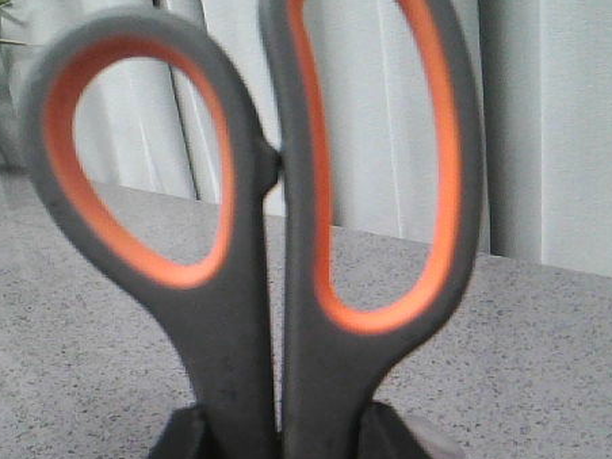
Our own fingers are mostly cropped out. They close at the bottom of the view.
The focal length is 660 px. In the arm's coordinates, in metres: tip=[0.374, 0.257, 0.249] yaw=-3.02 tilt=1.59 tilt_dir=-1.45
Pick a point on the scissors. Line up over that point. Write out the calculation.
Scissors: pixel (256, 347)
Where the gripper would land: (290, 457)
Error right in the image ≈ -0.001 m
Error up in the image ≈ -0.010 m (as if seen from straight overhead; perspective puts the point's pixel above the landing spot)
Image right, in the arm's axes = (cos(yaw), sin(yaw)) = (cos(-3.02), sin(-3.02)) = (-0.993, -0.121)
Image up, in the arm's axes = (-sin(yaw), cos(yaw)) = (0.121, -0.993)
Move = error right × image right + error up × image up = -0.001 × (-0.993, -0.121) + (-0.010) × (0.121, -0.993) = (0.000, 0.010) m
Goal = tip + move = (0.374, 0.257) + (0.000, 0.010) = (0.374, 0.267) m
Distance to move = √(0.000² + 0.010²) = 0.010 m
Lined up already (within 0.02 m)? 0.010 < 0.02, so yes
